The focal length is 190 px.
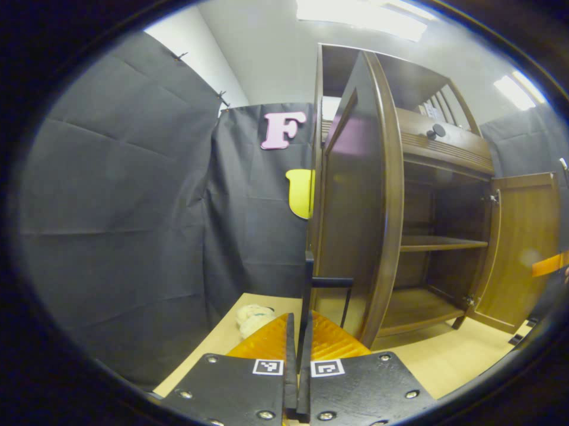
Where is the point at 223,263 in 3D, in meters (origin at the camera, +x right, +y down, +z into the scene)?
(-0.329, 0.304, 0.939)

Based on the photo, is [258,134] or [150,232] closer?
[150,232]

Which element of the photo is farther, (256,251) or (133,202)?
(256,251)

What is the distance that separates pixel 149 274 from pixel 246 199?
690 mm

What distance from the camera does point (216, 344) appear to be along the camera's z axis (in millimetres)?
389

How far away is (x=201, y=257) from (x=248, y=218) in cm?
37.2

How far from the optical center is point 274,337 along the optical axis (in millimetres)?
88

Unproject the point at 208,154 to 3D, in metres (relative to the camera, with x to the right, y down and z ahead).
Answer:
(-0.472, -0.410, 1.060)

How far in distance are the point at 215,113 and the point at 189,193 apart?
752 mm

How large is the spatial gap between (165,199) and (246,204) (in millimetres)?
453

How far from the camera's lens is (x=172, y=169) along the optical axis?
0.90 m

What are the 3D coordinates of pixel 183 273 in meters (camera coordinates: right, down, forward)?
(-0.578, 0.382, 0.917)

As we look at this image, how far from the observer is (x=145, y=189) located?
748 mm

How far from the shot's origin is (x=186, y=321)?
82.9 cm

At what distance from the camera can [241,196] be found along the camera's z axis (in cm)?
98.7

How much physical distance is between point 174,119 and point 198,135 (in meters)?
0.22

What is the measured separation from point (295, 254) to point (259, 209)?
0.33m

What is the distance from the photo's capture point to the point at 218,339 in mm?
412

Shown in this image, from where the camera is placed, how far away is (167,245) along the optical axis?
2.806ft

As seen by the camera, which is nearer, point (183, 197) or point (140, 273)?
point (140, 273)

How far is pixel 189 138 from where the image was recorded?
995mm
